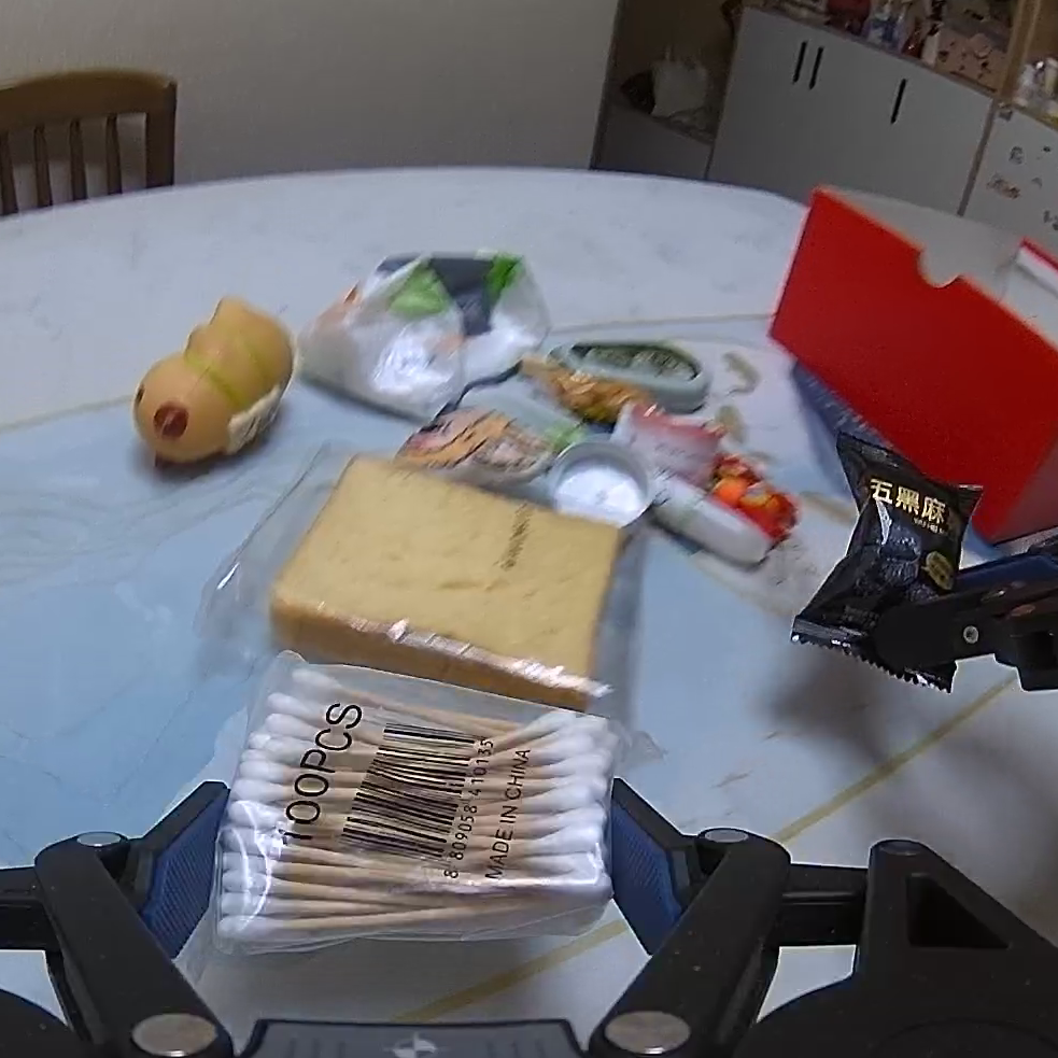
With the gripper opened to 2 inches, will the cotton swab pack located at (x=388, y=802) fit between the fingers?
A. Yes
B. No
B
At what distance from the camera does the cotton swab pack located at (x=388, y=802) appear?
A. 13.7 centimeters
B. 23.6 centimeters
A
